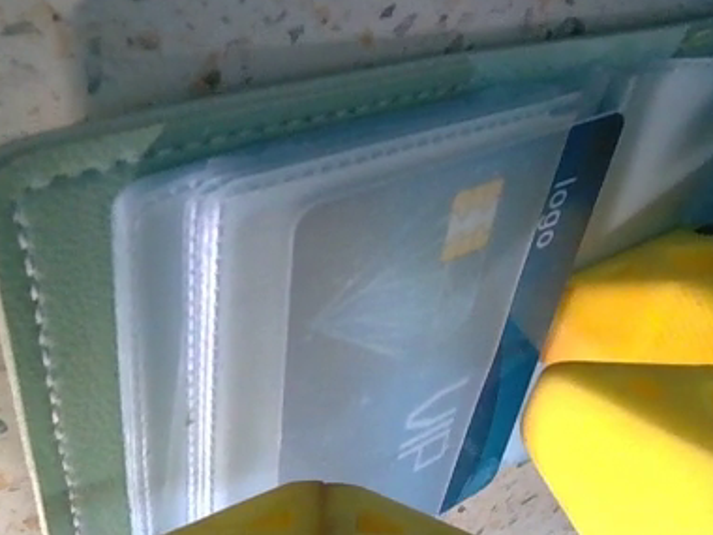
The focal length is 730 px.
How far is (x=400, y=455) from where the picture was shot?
0.120 metres

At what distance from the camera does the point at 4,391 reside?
0.266ft

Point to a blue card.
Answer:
(573, 211)

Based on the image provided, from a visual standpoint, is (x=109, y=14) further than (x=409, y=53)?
No

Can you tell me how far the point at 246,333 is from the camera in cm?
8.3

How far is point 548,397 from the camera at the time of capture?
11.3 centimetres

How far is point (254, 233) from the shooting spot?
0.075m

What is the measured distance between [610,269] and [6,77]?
107 mm

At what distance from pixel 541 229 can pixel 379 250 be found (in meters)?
0.035

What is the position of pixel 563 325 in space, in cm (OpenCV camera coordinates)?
(3.8, 1.1, 13.6)

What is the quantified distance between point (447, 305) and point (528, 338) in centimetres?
3.1

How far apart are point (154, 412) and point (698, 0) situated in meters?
0.100

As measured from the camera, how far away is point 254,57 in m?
0.075

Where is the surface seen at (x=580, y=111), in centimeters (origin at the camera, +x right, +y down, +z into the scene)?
(3.2, -2.2, 10.5)

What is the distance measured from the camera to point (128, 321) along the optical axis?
0.074 metres

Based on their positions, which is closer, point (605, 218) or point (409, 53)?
point (409, 53)

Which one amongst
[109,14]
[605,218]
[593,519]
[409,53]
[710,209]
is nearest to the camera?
[109,14]

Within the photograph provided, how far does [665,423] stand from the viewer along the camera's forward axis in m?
0.098
